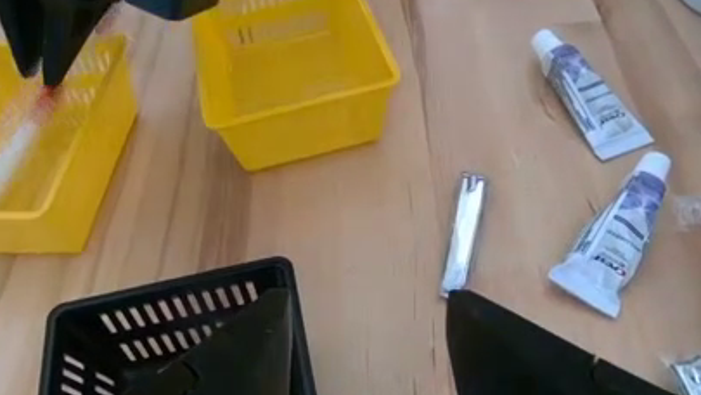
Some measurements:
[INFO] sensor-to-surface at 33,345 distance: 292 mm
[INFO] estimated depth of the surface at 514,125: 366 mm
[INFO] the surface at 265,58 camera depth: 426 mm
